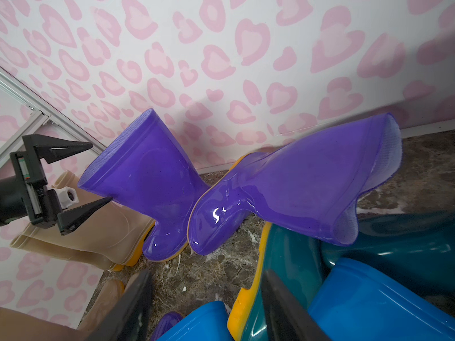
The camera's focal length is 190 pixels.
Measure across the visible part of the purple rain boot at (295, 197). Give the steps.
Actual span: about 31.0 cm
Edges: (188, 225), (395, 171)
Span in pixels = sqrt((395 - 188)^2 + (225 - 171)^2) = 214 px
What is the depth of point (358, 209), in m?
0.300
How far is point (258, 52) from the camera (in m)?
0.319
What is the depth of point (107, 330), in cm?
6.0
